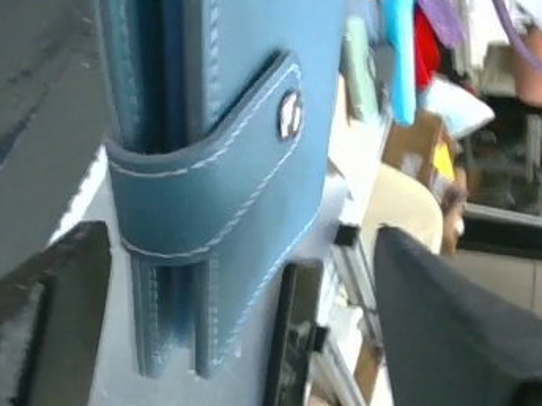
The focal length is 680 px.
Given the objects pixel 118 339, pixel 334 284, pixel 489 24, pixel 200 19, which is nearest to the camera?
pixel 200 19

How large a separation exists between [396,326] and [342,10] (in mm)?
72

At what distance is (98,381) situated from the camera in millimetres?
389

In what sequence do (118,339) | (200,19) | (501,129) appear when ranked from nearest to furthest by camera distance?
(200,19) → (118,339) → (501,129)

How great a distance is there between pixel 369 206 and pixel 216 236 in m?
1.403

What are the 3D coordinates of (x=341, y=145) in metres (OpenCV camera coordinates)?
(0.070, -0.059, 0.700)

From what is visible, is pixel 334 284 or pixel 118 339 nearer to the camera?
pixel 118 339

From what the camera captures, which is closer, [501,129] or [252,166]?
[252,166]

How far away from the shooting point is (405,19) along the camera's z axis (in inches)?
32.36

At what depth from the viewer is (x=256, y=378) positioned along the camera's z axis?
602 millimetres

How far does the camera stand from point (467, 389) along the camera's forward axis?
0.296 feet

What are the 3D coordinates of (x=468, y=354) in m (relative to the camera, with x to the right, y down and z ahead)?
(0.025, 0.019, 0.088)

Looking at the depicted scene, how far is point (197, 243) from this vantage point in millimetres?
115

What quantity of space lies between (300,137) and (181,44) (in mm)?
49

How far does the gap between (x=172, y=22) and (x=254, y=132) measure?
0.027 m

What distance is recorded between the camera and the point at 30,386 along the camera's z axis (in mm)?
96

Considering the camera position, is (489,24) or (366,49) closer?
(366,49)

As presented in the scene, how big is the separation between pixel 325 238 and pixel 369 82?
173 millimetres

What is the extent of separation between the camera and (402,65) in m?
0.860

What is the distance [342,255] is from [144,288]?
65.7 cm

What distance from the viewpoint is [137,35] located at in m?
0.095

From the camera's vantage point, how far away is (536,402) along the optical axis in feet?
0.228

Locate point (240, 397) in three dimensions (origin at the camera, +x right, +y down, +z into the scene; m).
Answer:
(-0.027, 0.161, 0.578)
